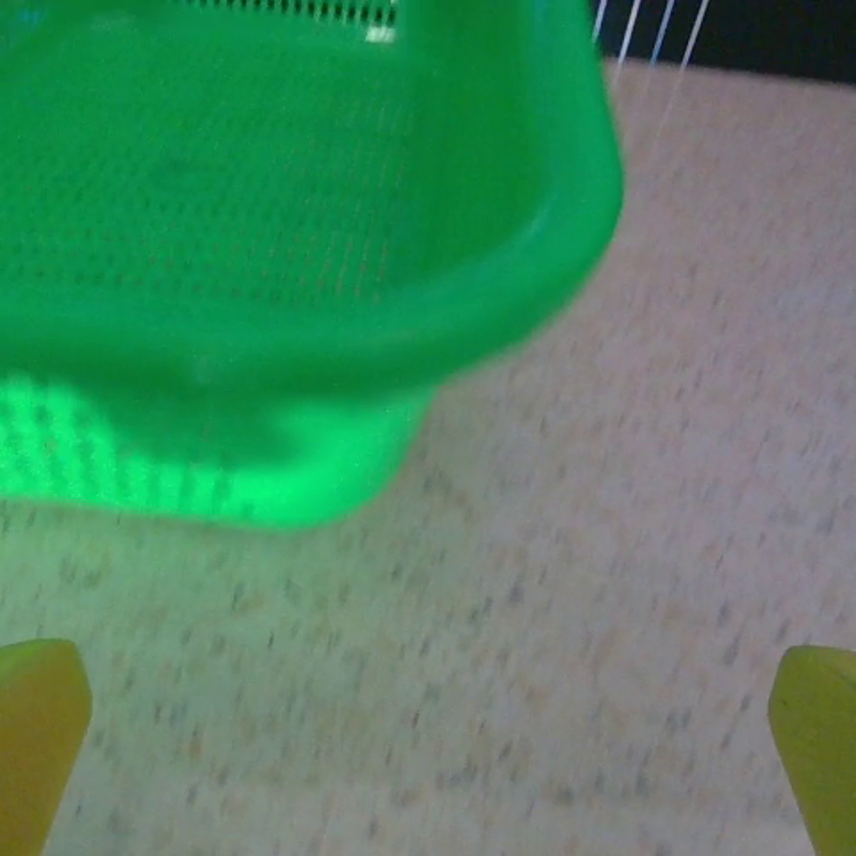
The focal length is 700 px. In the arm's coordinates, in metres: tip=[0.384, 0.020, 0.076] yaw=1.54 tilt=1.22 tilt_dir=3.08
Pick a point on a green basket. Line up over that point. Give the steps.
Green basket: at (181, 250)
Where the gripper would land: (396, 809)
Gap right in the image ≈ -0.084 m
Gap up in the image ≈ 0.175 m
Image right, in the arm's axes = (cos(yaw), sin(yaw)) = (cos(1.54), sin(1.54)) = (0.031, 1.000)
Image up, in the arm's axes = (-sin(yaw), cos(yaw)) = (-1.000, 0.031)
Move = gap right * image right + gap up * image up = -0.084 * (0.031, 1.000) + 0.175 * (-1.000, 0.031) = (-0.178, -0.079) m
Target = tip + move = (0.384, 0.020) + (-0.178, -0.079) = (0.206, -0.059) m
Distance to move = sqrt((-0.178)^2 + (-0.079)^2) = 0.195 m
Lined up to begin with (within 0.02 m)? 0.195 >= 0.02, so no
